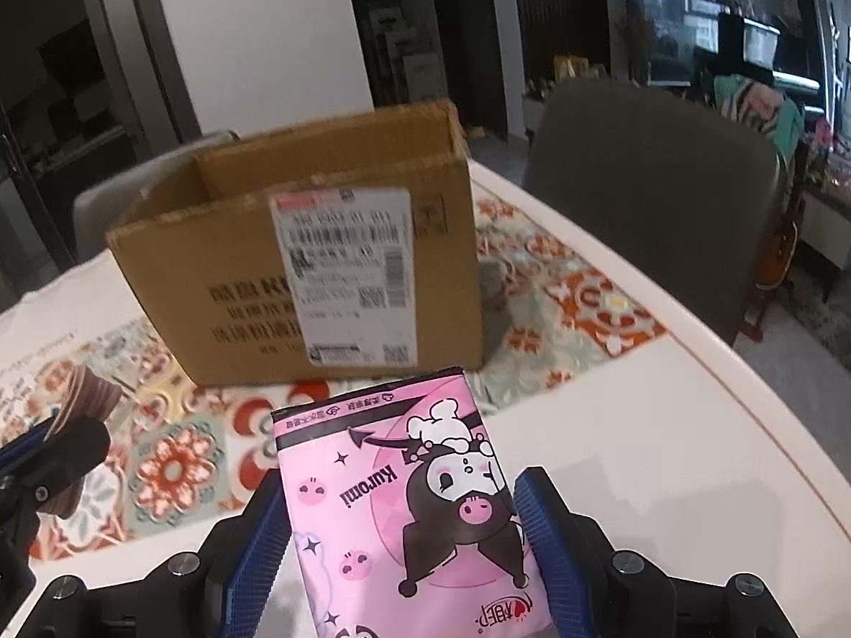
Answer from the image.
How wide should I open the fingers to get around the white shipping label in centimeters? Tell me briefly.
7.3 cm

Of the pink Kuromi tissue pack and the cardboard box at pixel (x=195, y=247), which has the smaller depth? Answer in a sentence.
It looks like the pink Kuromi tissue pack is nearer.

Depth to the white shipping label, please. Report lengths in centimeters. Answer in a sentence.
I'd estimate 22.8 cm.

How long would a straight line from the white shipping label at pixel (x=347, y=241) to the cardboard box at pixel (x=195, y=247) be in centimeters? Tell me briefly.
Around 9.2 cm, point to point.

